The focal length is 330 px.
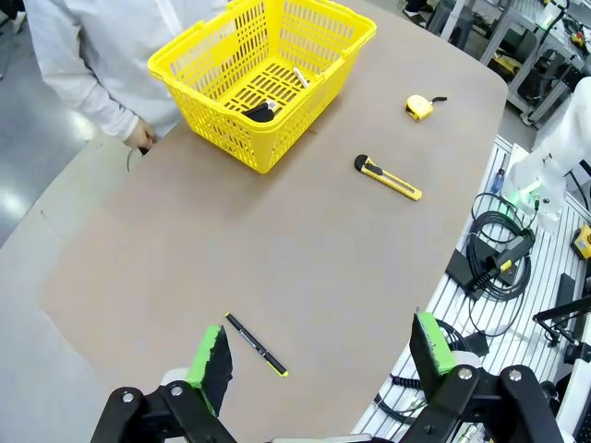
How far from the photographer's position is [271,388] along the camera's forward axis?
475mm

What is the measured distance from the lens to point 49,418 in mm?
1072

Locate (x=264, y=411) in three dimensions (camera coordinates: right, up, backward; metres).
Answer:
(-0.045, -0.287, -0.460)

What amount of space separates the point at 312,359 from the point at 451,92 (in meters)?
0.709

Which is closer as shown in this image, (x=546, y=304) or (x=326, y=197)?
(x=326, y=197)

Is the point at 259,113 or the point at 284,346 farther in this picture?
the point at 259,113

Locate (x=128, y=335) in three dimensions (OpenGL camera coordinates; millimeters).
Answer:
(-273, -183, -486)

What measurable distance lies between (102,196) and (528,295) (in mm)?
1821

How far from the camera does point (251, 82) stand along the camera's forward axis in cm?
69.3

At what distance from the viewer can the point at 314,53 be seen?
0.654 m

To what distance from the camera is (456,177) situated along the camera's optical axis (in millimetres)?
645

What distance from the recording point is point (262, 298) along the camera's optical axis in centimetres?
52.8

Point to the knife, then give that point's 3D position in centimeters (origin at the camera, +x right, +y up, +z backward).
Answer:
(388, 176), at (18.1, 9.3, -62.2)

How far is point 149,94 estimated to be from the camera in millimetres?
706

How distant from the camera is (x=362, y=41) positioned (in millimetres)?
512

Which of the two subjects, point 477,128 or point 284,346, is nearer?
point 284,346

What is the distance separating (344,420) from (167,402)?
466 mm

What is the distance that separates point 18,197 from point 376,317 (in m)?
2.092
